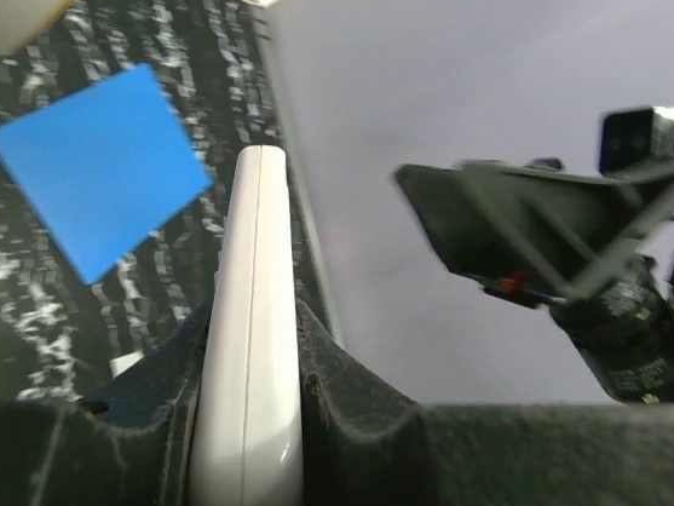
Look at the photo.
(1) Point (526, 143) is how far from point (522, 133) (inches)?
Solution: approximately 0.6 in
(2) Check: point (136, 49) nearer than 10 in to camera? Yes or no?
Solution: no
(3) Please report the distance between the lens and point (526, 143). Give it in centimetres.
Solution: approximately 78.5 cm
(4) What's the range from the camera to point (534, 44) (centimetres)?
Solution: approximately 76.7 cm
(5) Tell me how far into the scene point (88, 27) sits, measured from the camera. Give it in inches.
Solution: approximately 21.0 in
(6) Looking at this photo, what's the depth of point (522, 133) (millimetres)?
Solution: approximately 786 mm
